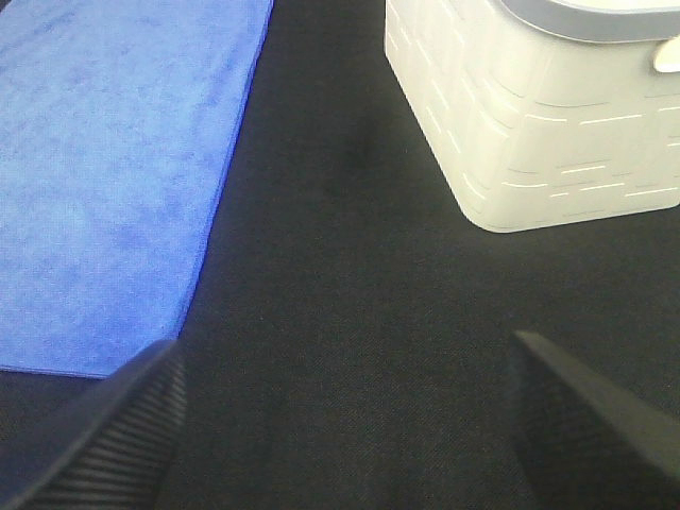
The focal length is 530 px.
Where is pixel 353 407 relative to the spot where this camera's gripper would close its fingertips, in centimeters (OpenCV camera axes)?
(0.8, 8.2, 23.2)

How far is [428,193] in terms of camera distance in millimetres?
471

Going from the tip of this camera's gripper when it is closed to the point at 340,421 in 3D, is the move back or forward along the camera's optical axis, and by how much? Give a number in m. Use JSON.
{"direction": "forward", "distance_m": 0.226}

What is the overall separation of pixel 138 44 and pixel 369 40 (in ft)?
0.848

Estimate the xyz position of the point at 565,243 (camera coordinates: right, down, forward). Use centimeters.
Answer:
(18.6, 0.6, 44.1)

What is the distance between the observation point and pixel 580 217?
44.6 centimetres

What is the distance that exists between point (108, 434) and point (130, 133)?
471mm

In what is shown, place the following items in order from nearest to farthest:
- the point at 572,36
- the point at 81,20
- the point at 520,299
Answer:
the point at 572,36, the point at 520,299, the point at 81,20

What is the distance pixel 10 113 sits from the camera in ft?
1.704

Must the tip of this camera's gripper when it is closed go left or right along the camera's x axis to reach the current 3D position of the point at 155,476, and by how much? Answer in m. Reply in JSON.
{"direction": "left", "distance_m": 0.035}

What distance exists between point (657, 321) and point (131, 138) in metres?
0.470

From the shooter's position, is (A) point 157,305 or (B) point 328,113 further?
(B) point 328,113

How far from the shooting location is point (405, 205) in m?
0.462

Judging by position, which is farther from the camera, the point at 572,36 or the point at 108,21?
the point at 108,21

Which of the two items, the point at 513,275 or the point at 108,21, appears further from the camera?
the point at 108,21

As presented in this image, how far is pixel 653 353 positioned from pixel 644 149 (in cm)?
14.6

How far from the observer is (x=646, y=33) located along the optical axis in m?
0.298

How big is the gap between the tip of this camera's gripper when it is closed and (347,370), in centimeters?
25.5

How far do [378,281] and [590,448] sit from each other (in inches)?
12.89

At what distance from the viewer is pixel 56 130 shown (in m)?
0.506

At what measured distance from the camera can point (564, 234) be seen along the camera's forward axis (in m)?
0.447

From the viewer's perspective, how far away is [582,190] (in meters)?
0.414

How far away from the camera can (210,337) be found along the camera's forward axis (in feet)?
1.247

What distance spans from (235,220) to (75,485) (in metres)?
0.380

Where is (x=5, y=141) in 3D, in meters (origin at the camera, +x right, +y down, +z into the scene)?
(-0.309, -0.088, 0.496)

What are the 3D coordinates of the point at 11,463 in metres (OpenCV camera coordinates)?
(-0.044, 0.030, 0.072)

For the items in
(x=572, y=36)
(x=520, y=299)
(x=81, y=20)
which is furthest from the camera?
(x=81, y=20)
